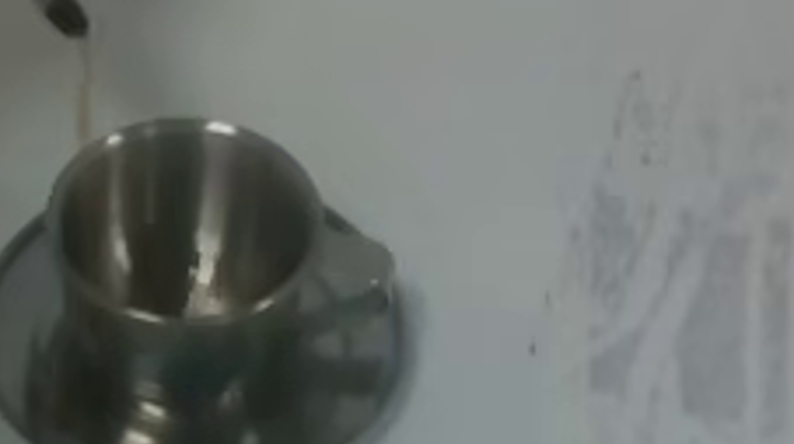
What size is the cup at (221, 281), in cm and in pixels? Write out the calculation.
Real size ≈ 6.1 cm
Edge pixels: (121, 133), (280, 368)
Size in the image = √((280 - 121)² + (368 - 133)²) = 284 px
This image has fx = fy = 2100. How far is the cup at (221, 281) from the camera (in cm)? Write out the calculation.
Distance from the camera = focal length · real size / size in the image = 2100 · 6.1 / 284 = 45.1 cm
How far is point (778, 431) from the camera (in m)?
0.454
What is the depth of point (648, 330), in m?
0.471
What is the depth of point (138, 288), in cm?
45.5
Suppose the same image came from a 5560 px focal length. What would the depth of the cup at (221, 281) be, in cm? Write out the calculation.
Distance from the camera = focal length · real size / size in the image = 5560 · 6.1 / 284 = 119.4 cm
